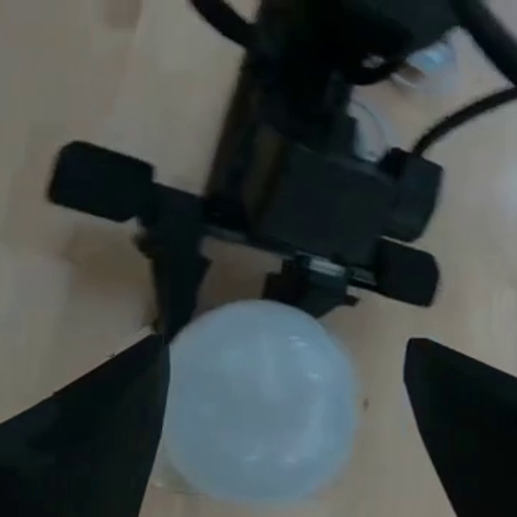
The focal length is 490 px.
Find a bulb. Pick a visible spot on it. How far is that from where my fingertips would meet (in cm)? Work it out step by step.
Where the fingertips would meet: at (284, 352), depth ≈ 10.9 cm
Bulb: at (257, 394), depth ≈ 15.9 cm
Forward = object depth - fingertip depth = 15.9 - 10.9 = 5.0 cm
Right of the fingertips ≈ -0.4 cm
Down from the fingertips ≈ 2.2 cm
Distance = sqrt(forward^2 + right^2 + down^2) = sqrt(5.0^2 + (-0.4)^2 + 2.2^2) = 5.5 cm
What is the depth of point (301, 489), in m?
0.161
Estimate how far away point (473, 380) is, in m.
0.080
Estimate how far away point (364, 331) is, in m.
0.314
